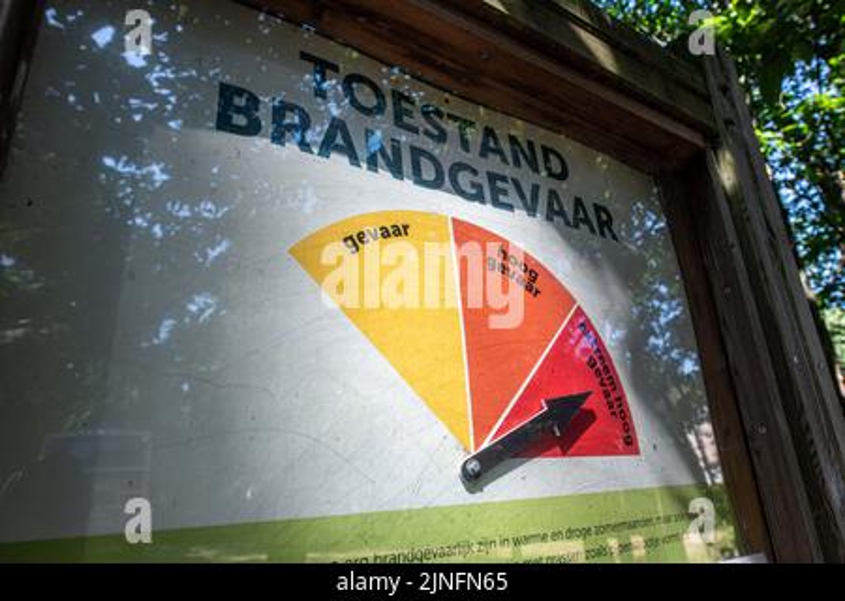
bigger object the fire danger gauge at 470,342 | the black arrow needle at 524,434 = the fire danger gauge
